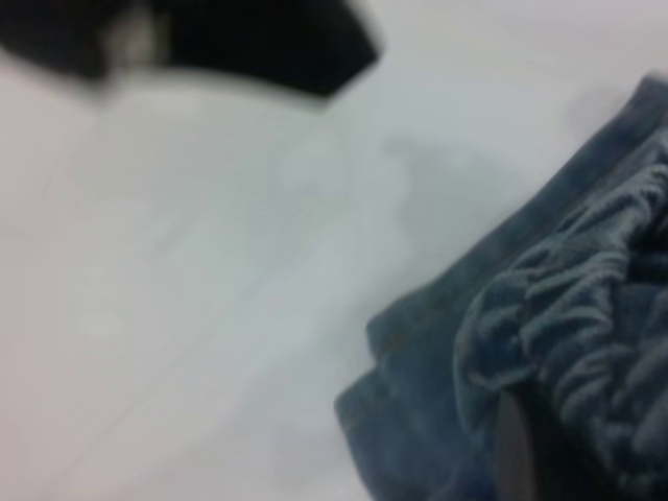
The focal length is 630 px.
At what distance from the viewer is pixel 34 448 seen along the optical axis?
0.387 metres

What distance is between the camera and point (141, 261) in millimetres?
419

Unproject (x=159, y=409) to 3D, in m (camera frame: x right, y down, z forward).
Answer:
(-0.094, 0.085, 0.355)

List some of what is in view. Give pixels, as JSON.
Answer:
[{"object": "ruched waistband", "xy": [595, 314]}]

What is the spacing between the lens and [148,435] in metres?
0.351

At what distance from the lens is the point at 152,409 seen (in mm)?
357

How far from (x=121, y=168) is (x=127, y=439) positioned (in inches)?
8.26

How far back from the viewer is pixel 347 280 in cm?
33.5

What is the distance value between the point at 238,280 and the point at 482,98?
171mm

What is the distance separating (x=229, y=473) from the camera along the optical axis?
0.316 metres

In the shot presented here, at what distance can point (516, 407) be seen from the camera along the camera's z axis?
111mm

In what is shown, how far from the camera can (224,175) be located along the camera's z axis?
0.420 meters

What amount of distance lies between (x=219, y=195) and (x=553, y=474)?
34.5 cm

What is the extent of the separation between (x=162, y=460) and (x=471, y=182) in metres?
0.219

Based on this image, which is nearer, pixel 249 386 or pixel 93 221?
pixel 249 386

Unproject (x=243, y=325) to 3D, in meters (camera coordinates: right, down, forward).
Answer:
(-0.047, 0.038, 0.354)
